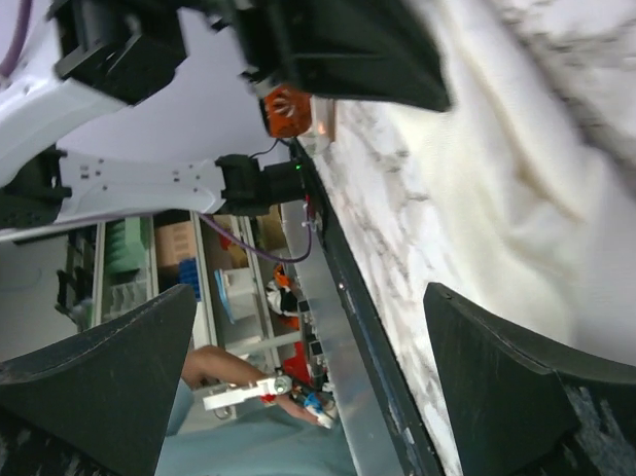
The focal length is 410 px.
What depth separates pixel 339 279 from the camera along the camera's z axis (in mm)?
578

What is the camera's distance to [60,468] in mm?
75

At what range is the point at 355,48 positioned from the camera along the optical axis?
19.4cm

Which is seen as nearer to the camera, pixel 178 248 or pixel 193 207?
pixel 193 207

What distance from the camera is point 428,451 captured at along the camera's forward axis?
0.364m

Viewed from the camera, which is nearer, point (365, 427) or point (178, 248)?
point (365, 427)

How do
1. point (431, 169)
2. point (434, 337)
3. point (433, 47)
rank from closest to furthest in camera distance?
point (434, 337), point (433, 47), point (431, 169)

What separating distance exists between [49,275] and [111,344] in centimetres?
313.5

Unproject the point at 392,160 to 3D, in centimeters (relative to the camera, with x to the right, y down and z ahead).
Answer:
(5.5, -5.7, 29.6)

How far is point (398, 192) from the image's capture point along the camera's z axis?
299 mm

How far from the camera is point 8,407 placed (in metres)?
0.063

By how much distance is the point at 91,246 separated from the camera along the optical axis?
2740 millimetres

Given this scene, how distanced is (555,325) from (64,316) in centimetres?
299.3

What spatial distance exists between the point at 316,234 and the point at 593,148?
569mm

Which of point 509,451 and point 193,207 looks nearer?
point 509,451

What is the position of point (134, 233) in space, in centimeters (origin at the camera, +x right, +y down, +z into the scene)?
(-119.9, -2.7, 264.7)

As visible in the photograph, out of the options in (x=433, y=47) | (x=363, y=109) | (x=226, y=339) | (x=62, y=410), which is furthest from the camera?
(x=226, y=339)

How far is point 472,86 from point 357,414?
0.630 m

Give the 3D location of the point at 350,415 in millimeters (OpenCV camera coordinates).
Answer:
(62, 338, 763)

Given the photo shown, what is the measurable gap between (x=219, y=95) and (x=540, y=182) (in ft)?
2.473

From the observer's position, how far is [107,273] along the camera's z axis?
8.617 ft

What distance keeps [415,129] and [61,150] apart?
40.7 centimetres

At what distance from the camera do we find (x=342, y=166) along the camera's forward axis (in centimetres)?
43.6
